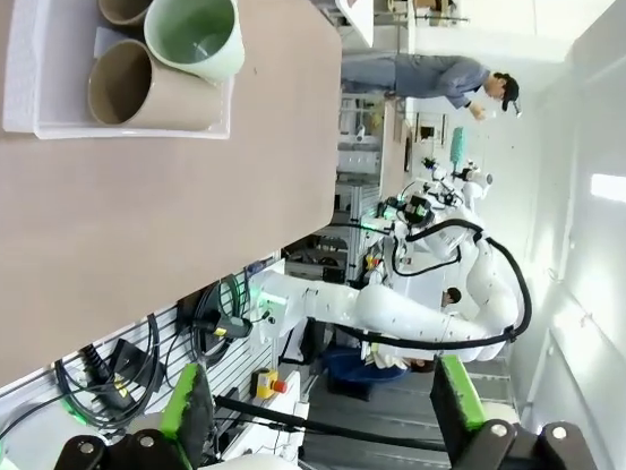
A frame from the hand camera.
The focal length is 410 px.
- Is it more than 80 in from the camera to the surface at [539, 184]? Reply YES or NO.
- YES.
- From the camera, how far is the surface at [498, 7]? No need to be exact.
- 137 in.
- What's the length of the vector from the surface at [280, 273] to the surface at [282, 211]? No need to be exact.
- 14 in.
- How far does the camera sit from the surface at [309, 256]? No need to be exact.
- 109 in.
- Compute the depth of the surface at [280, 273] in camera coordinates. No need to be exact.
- 47 in.
